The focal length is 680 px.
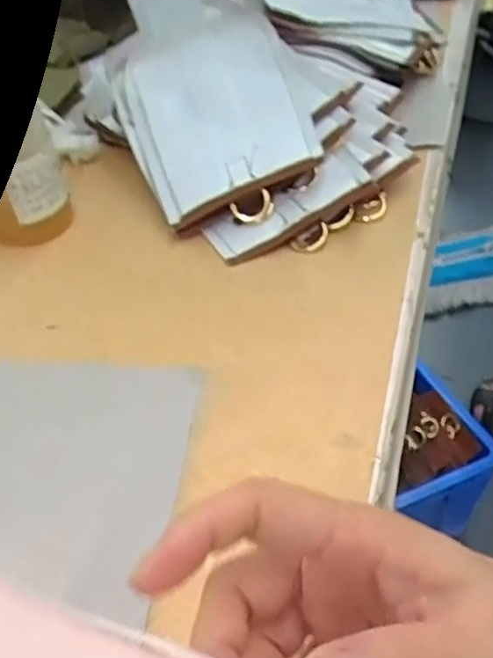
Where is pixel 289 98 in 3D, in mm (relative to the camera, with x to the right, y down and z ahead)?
(32, -173, 518)

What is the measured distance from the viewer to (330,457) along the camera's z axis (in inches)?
13.81

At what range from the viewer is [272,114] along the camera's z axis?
0.514 meters

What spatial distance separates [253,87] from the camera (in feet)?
1.719

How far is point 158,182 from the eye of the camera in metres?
0.517

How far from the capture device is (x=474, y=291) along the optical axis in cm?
153.5

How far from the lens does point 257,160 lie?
492 millimetres

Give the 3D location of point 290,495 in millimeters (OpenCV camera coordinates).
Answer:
(13, 50, 201)

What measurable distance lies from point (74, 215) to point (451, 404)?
0.732 meters

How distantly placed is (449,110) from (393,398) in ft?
1.218

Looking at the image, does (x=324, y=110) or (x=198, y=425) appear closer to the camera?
(x=198, y=425)

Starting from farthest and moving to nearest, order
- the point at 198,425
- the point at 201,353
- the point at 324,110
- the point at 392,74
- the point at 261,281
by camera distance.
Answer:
the point at 392,74 > the point at 324,110 > the point at 261,281 > the point at 201,353 > the point at 198,425

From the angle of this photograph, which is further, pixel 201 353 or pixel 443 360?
pixel 443 360

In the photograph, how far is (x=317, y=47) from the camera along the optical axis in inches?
25.22

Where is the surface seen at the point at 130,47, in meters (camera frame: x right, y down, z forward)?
(-0.095, -0.230, 0.570)

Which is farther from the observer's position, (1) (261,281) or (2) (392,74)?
(2) (392,74)

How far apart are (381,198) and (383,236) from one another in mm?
32

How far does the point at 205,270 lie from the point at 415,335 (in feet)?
0.498

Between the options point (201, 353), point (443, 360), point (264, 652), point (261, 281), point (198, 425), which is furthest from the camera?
point (443, 360)

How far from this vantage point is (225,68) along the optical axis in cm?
53.4

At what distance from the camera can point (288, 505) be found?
199mm

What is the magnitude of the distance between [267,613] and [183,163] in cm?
37.8

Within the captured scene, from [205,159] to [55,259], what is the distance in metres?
0.132
